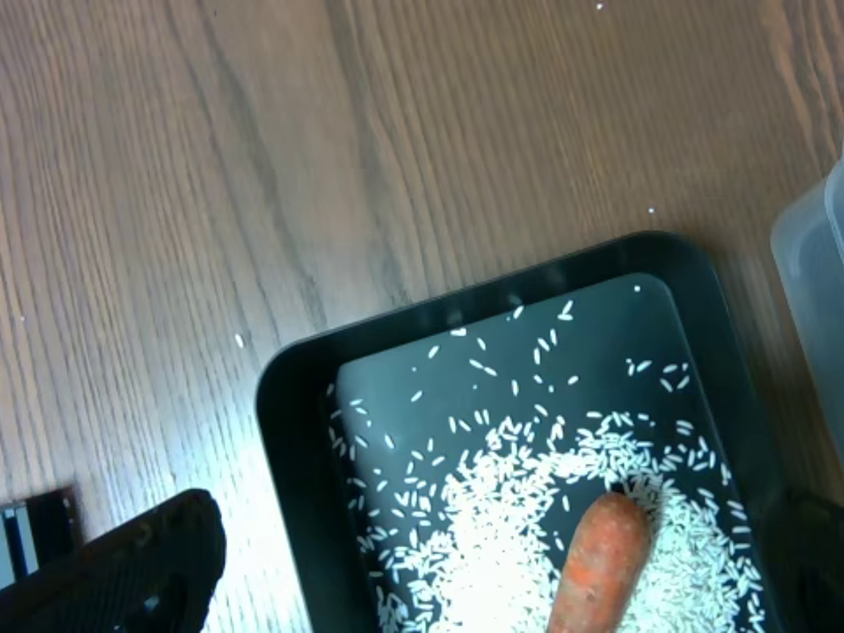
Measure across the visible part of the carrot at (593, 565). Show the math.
Physical size ≈ 2.8 cm
Endpoints: (568, 557), (636, 580)
Apparent size = √((636 − 568)² + (580 − 557)²) = 72 px
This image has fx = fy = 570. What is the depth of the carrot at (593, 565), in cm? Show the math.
Distance from the camera = focal length × physical size / apparent size = 570 × 2.8 / 72 = 22.2 cm
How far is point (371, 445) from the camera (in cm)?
26.1
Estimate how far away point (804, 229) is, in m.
0.242
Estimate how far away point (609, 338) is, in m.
0.250
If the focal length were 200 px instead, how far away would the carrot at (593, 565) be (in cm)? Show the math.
Distance from the camera = focal length × physical size / apparent size = 200 × 2.8 / 72 = 7.8 cm
